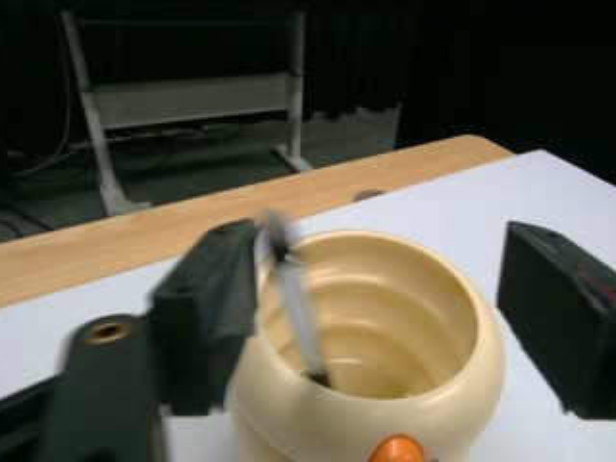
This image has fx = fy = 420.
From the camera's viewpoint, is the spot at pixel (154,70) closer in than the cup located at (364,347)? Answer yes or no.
No
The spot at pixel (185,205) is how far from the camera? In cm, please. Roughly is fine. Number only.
40
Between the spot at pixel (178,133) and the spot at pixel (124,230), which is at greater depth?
spot at pixel (178,133)
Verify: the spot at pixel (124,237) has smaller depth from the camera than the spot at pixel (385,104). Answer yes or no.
Yes
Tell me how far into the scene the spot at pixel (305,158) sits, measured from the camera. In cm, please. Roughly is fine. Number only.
196
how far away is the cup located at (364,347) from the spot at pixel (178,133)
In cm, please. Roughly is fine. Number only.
203
